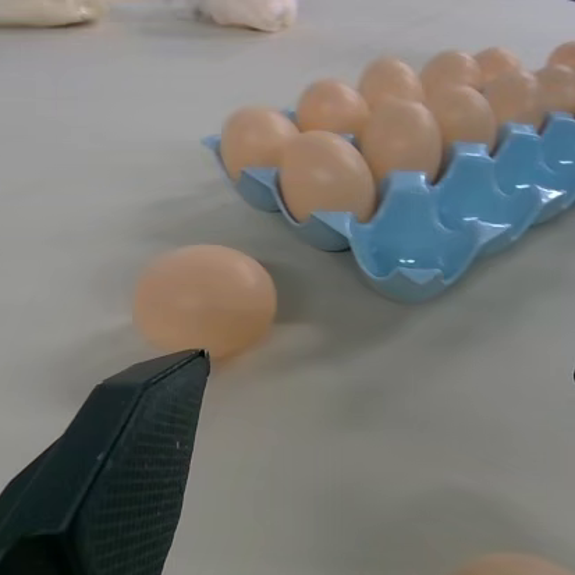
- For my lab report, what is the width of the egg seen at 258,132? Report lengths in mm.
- roughly 36 millimeters
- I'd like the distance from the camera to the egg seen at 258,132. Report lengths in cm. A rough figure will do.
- roughly 25 centimeters
